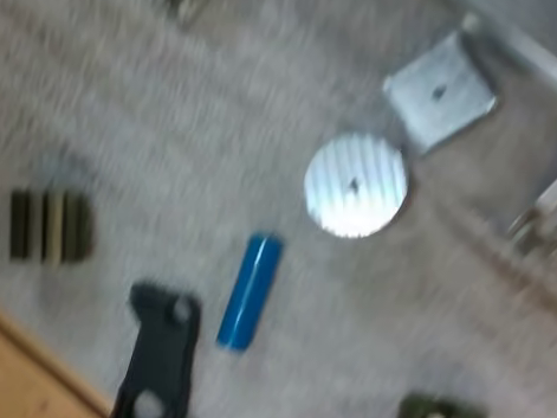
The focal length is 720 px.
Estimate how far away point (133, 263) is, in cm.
41.4
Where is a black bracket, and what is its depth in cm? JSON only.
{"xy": [156, 380], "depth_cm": 40.1}
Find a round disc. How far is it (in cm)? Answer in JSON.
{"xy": [356, 181], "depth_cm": 34.9}
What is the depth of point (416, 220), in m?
0.369
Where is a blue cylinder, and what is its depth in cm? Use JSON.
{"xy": [254, 282], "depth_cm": 38.1}
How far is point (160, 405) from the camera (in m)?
0.410
